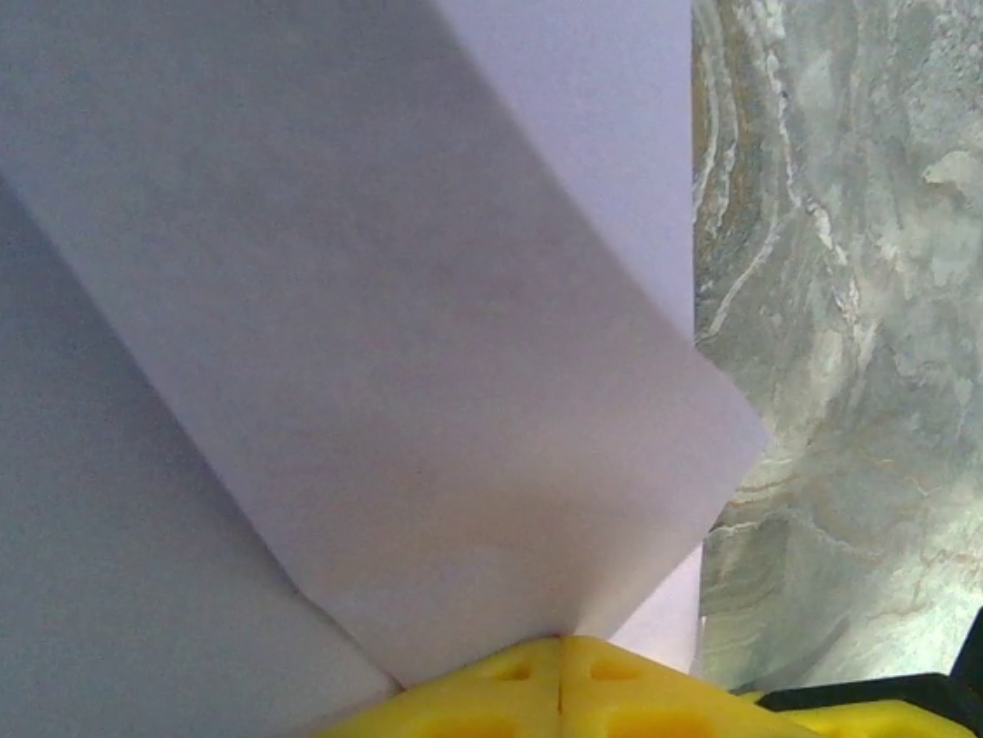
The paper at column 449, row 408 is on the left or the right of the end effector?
The paper at column 449, row 408 lies to the gripper's left.

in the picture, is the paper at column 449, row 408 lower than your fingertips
No.

